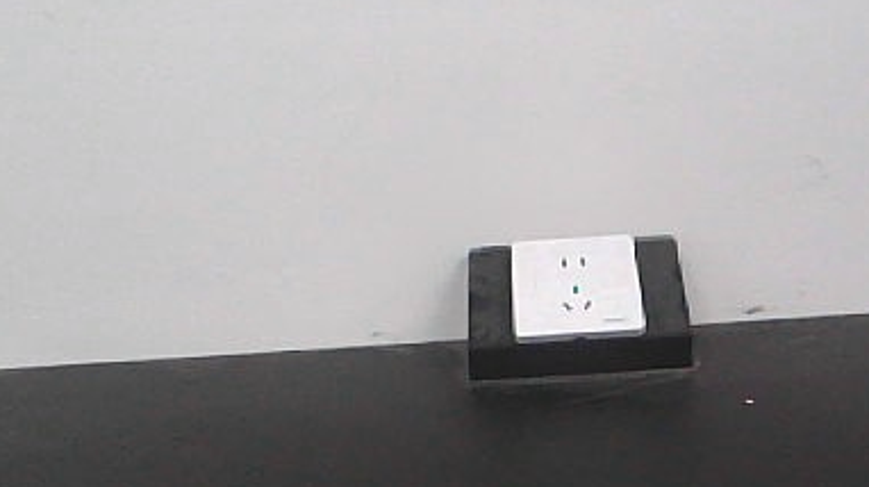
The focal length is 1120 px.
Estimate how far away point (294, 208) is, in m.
0.794
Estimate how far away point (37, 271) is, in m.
0.809
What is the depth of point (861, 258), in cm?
81.2
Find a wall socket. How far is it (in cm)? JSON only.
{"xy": [574, 285], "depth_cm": 74.1}
